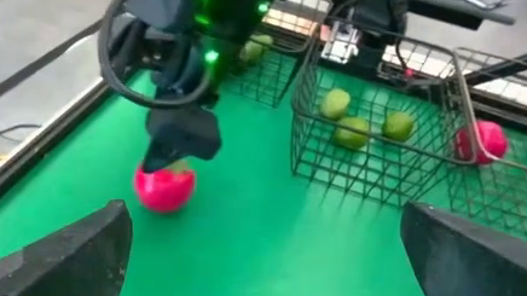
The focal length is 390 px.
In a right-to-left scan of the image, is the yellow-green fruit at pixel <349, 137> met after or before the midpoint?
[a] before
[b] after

[a]

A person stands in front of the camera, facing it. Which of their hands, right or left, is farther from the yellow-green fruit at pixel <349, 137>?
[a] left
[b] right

[b]

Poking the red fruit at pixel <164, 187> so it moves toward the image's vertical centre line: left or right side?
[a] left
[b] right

[a]

